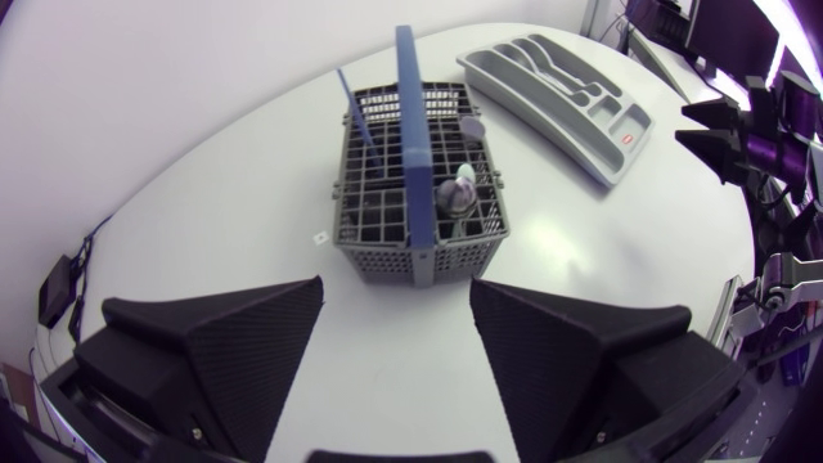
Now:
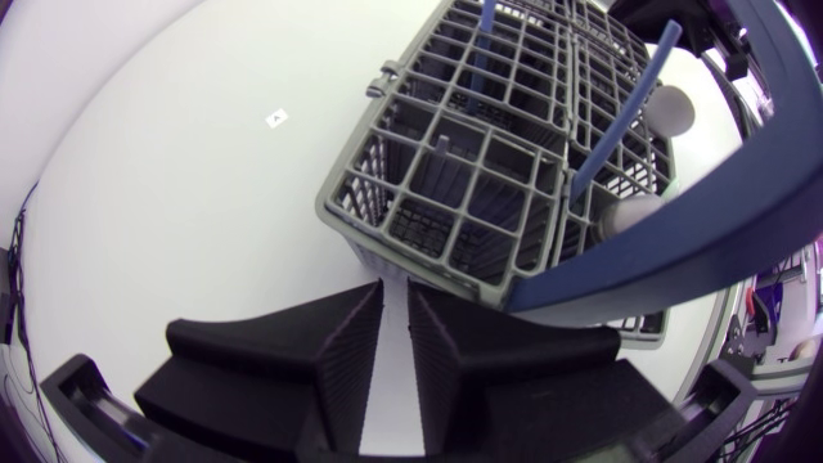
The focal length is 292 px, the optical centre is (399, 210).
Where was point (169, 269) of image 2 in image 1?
hidden
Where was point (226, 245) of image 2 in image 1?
hidden
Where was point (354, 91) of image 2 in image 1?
hidden
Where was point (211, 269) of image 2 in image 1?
hidden
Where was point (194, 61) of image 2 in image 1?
[260, 169]
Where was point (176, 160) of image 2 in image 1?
[247, 251]
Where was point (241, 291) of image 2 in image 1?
hidden
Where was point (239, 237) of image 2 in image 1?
hidden
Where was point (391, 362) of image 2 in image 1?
[371, 406]
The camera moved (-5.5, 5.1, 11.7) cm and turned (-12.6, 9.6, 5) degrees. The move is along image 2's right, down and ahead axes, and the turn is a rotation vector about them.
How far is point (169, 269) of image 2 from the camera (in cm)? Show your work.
Same point in image 1: hidden, so can't triangulate
Estimated depth ≈ 18.9 cm
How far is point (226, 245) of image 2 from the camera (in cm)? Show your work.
Same point in image 1: hidden, so can't triangulate
Estimated depth ≈ 19.9 cm
